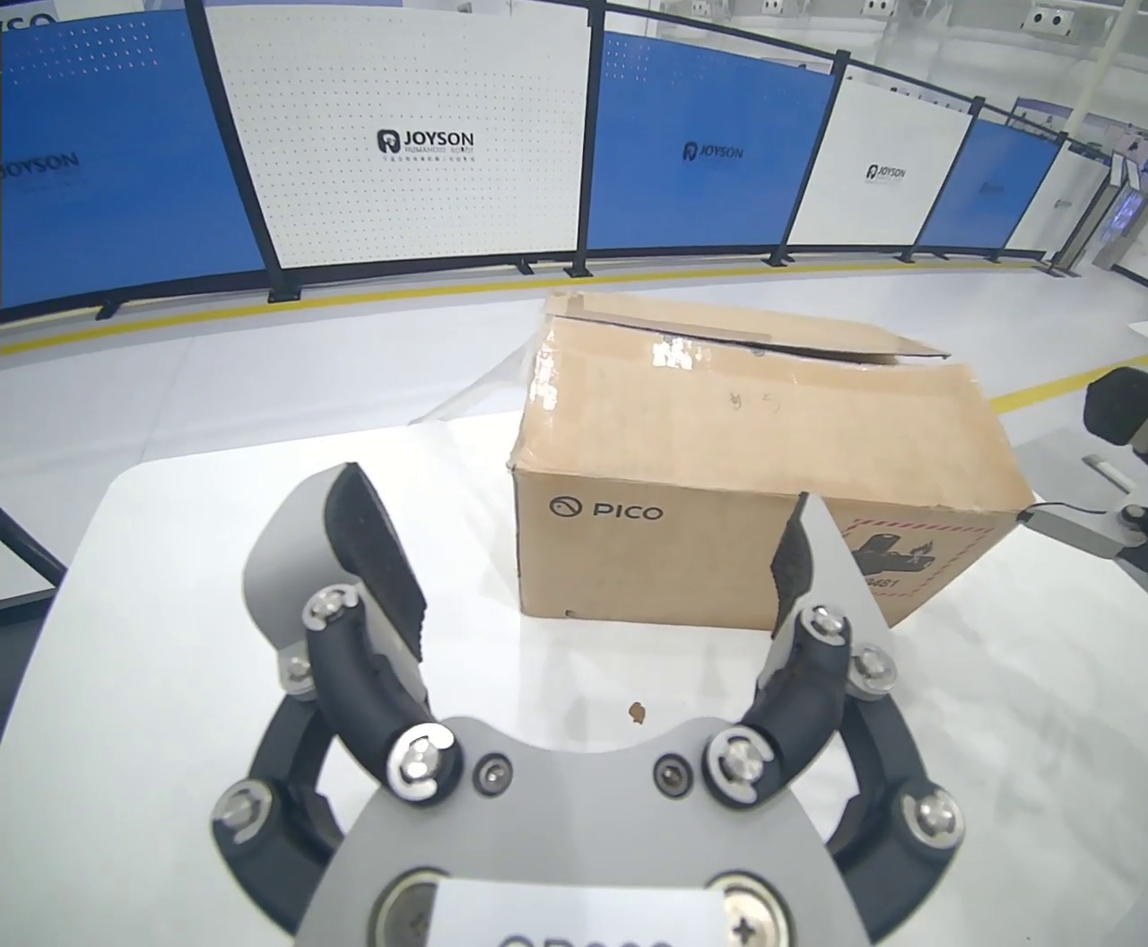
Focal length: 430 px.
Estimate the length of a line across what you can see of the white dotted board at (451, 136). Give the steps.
Real span: about 143.8 cm
Opposite edges: (239, 136), (582, 136)
Apparent span = 582 - 239 = 343 px
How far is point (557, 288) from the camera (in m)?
2.283
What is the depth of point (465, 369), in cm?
172.1
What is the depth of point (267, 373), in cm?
158.3
